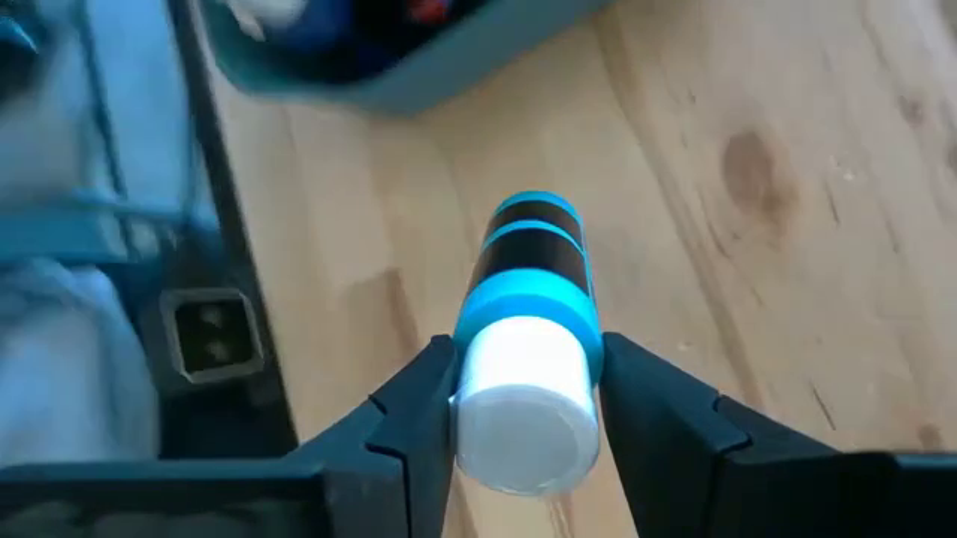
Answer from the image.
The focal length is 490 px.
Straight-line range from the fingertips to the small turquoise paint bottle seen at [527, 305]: two centimetres.
